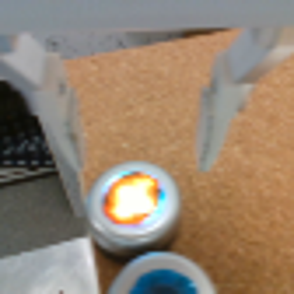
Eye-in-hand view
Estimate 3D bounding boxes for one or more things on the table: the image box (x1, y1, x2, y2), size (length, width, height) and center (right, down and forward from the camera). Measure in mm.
silver metal tin: [88, 161, 178, 256]; [66, 62, 39]; [-9, 50, 270] mm

